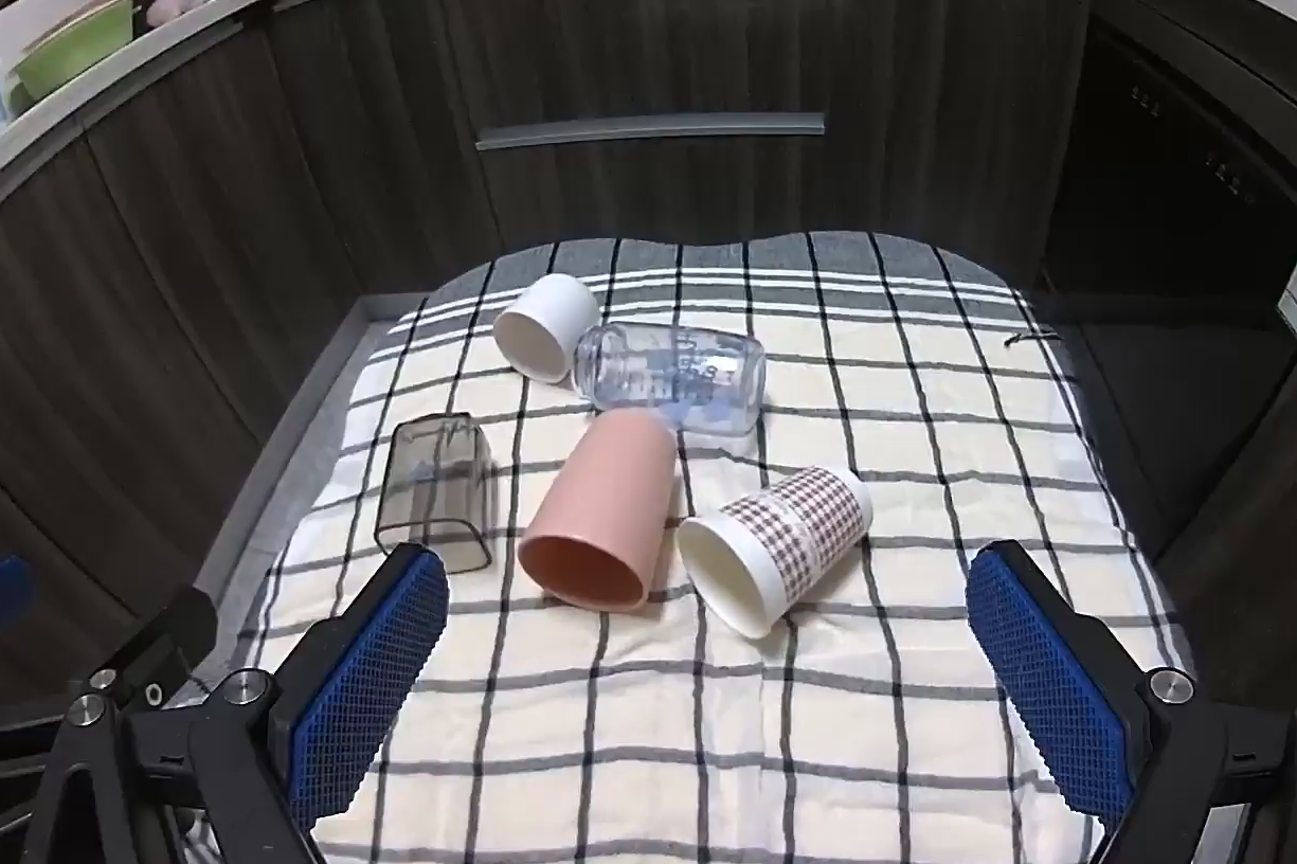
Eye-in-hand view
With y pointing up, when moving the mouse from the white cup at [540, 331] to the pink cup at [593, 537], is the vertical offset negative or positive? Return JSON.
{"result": "negative"}
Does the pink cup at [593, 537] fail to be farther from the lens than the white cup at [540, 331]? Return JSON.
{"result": "yes"}
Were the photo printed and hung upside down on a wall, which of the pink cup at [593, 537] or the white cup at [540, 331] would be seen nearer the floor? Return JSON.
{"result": "the white cup"}
